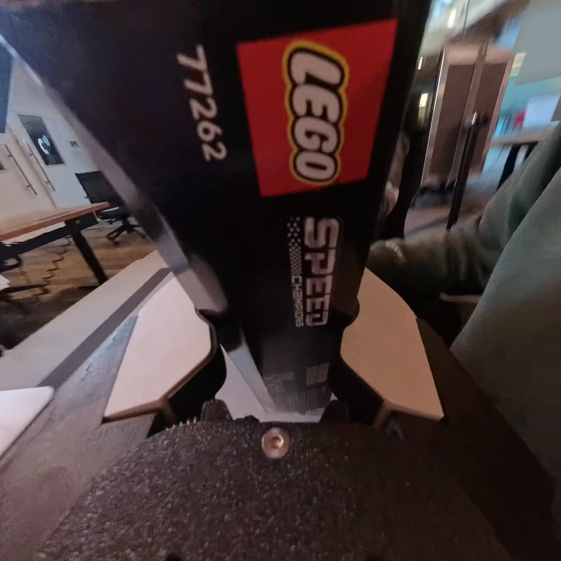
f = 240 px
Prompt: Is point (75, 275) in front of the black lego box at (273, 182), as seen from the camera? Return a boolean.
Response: False

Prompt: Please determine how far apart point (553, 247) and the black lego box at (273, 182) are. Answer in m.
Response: 0.267

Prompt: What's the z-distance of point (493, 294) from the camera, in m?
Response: 0.240

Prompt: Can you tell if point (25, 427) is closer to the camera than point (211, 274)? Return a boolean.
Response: False

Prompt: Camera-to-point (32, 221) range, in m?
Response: 1.557

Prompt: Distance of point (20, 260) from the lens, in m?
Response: 2.121

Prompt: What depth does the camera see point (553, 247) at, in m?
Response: 0.192

